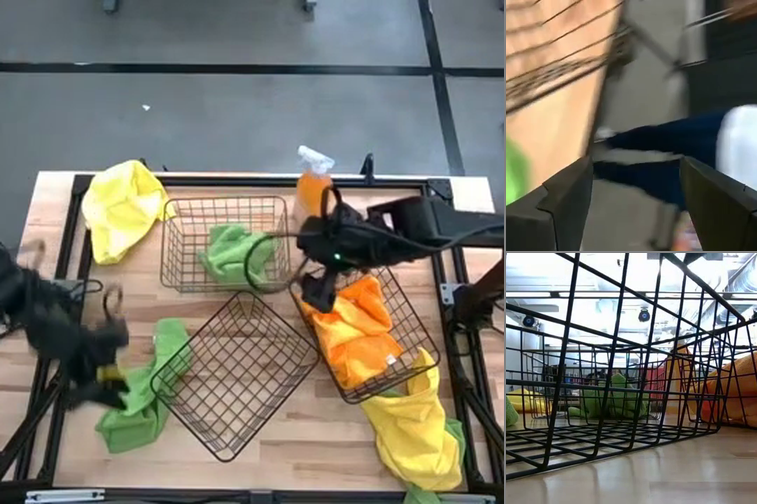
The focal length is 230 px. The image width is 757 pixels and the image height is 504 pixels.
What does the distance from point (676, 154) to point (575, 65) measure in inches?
18.15

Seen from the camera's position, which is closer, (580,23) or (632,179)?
(580,23)

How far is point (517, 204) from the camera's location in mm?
60

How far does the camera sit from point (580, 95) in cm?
38.8

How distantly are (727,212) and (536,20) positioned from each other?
359 millimetres

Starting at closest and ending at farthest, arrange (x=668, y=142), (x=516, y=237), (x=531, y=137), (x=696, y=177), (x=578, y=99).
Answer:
1. (x=516, y=237)
2. (x=696, y=177)
3. (x=531, y=137)
4. (x=578, y=99)
5. (x=668, y=142)

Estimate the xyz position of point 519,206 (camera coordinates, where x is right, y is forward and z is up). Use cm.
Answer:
(-3.0, 5.9, -2.2)

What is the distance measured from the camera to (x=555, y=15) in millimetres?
356

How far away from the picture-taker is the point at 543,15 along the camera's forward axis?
1.117 feet

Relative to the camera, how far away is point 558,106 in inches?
13.92

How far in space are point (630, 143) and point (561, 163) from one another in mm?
609

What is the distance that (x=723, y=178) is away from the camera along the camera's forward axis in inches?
3.26

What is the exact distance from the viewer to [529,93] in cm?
31.7

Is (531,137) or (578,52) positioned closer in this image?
(531,137)

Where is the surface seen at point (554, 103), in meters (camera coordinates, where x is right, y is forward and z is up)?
(-0.119, 0.348, 0.034)

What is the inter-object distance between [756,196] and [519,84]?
0.31m

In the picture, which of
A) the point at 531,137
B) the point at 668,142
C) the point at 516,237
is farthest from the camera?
the point at 668,142

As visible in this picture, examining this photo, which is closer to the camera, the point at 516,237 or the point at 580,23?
the point at 516,237

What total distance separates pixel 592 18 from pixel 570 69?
0.11 meters

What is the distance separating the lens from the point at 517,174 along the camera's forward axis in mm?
295

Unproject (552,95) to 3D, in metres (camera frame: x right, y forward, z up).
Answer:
(-0.122, 0.346, 0.045)

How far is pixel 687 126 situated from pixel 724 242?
640 mm

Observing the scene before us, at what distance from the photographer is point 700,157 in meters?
0.64
